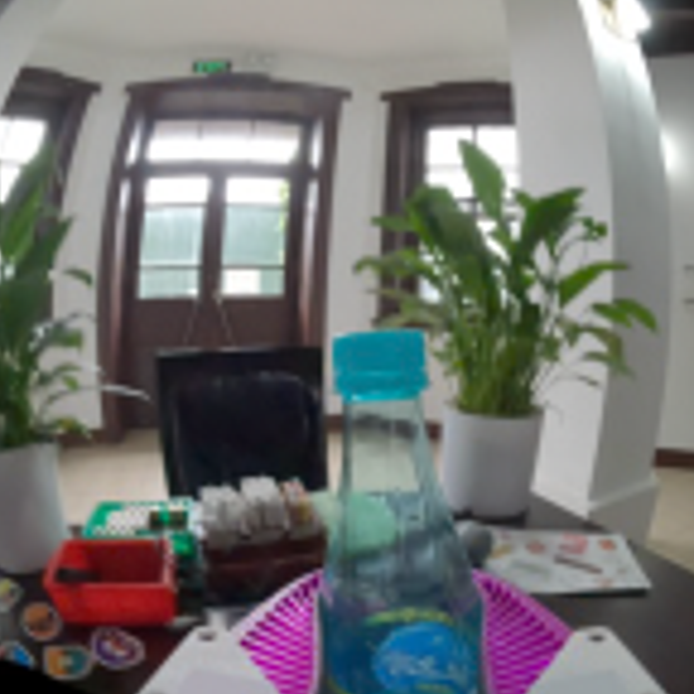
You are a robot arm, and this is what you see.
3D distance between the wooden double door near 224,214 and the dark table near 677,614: 3.9 m
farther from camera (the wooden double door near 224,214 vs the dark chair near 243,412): the wooden double door
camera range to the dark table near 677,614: 0.3 m
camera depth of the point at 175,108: 3.2 m
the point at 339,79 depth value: 3.2 m
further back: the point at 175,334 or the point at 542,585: the point at 175,334
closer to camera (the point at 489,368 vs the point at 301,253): the point at 489,368
